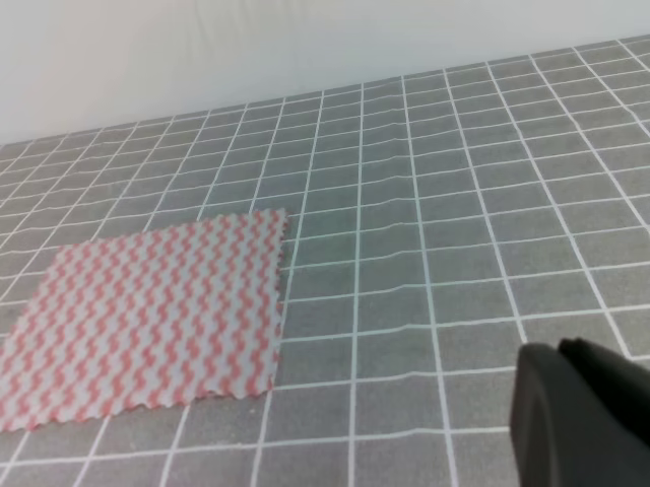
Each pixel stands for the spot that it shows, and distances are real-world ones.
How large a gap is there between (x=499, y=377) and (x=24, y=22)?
2.002 ft

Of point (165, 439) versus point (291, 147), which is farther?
point (291, 147)

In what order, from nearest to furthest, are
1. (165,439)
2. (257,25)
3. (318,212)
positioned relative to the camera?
1. (165,439)
2. (318,212)
3. (257,25)

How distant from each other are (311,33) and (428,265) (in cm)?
35.8

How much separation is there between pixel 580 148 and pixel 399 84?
0.23 metres

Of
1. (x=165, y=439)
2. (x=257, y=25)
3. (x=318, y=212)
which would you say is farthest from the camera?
(x=257, y=25)

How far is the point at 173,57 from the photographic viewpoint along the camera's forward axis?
66.3 centimetres

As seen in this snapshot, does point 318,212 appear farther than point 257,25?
No

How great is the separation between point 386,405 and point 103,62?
0.54 m

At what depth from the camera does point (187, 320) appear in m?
0.38

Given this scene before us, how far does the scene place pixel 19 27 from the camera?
0.66m

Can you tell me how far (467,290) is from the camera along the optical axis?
351 mm

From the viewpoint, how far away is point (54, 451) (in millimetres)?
315

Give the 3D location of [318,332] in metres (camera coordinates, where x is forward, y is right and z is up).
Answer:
(0.348, 0.003, -0.040)

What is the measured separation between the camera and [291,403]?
30.9cm

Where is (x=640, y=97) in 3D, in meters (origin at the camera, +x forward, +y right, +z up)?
(0.502, 0.263, 0.132)

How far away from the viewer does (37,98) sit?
70.1 cm

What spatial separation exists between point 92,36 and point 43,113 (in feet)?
0.38

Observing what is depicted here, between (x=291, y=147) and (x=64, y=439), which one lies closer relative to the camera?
(x=64, y=439)

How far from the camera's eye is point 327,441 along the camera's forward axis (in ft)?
0.94

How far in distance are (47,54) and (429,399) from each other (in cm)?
58.4

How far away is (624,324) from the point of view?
0.31 metres

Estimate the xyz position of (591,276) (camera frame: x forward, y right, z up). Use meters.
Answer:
(0.341, 0.152, -0.008)
